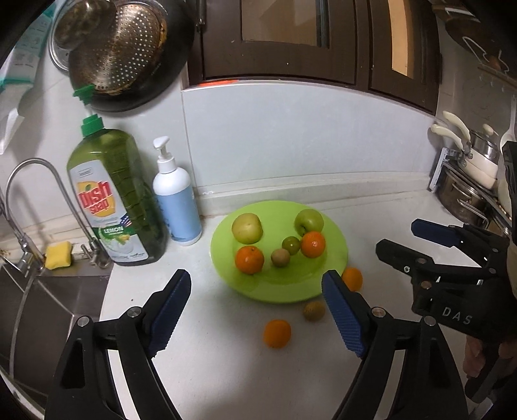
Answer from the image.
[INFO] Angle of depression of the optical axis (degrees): 37
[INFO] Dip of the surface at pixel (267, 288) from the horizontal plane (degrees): 17
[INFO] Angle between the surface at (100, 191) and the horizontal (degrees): 89
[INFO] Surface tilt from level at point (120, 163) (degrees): 82
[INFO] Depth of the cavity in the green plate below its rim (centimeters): 1.5
